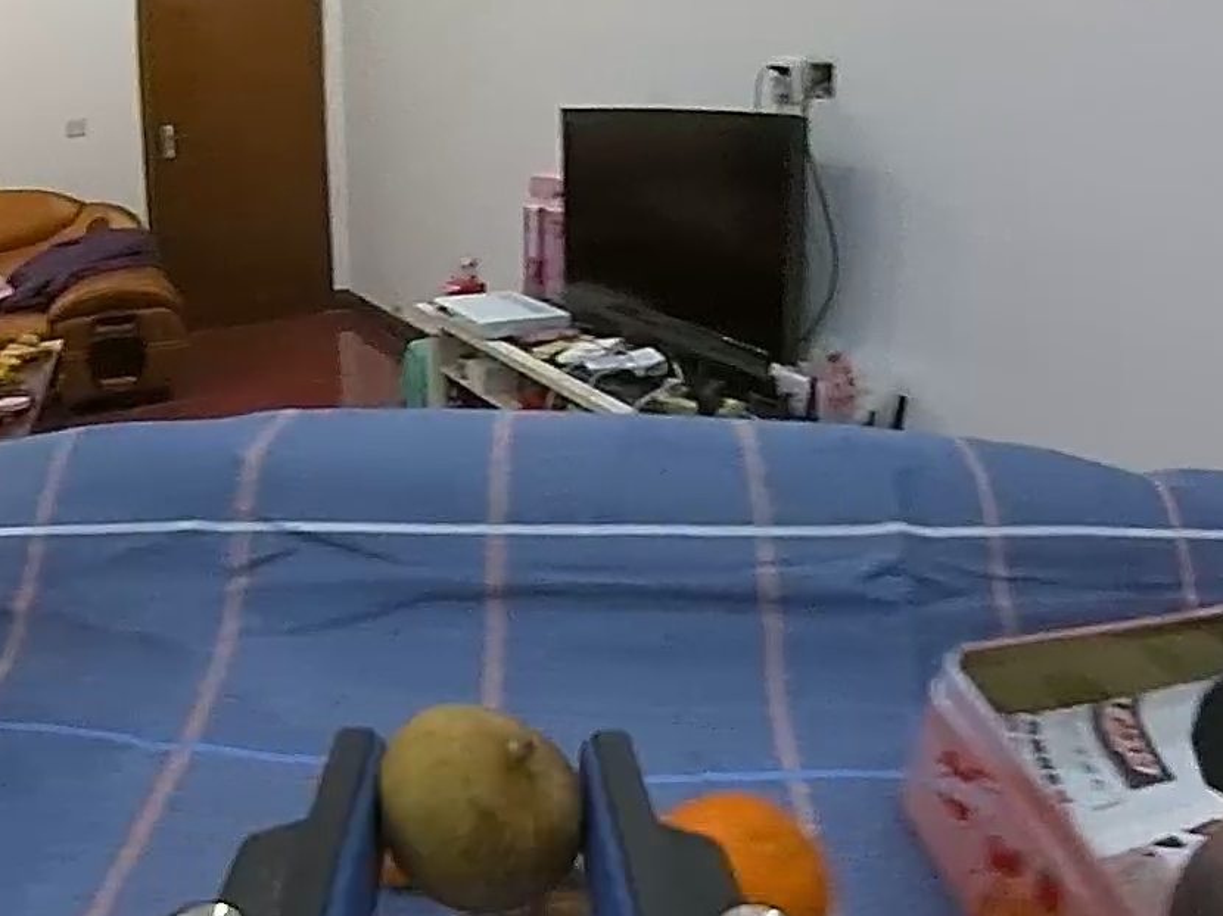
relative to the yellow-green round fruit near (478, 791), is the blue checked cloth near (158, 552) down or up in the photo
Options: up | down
up
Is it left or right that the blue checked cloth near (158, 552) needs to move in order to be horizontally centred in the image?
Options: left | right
right
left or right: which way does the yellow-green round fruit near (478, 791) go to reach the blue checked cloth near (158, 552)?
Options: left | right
left
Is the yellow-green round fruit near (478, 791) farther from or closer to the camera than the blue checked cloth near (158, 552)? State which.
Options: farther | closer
closer
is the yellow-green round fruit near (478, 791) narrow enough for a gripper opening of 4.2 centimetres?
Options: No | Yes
Yes
